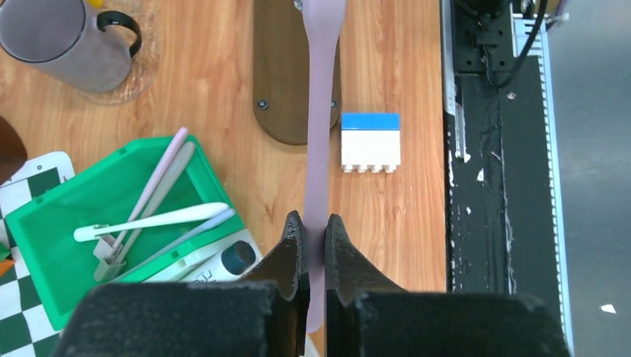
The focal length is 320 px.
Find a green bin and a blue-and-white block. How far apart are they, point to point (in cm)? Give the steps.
Green bin: at (45, 223), depth ≈ 31.6 cm
Blue-and-white block: at (370, 141), depth ≈ 35.2 cm
Offset in the image plane ≈ 33.8 cm
Depth offset = 35.2 - 31.6 = 3.6 cm
Distance = √(offset in the image plane² + depth offset²) = √(33.8² + 3.6²) = 34.0 cm
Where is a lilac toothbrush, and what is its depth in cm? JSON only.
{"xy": [319, 127], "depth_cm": 9.9}
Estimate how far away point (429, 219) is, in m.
0.371
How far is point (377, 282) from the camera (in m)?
0.074
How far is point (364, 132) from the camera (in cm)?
35.3
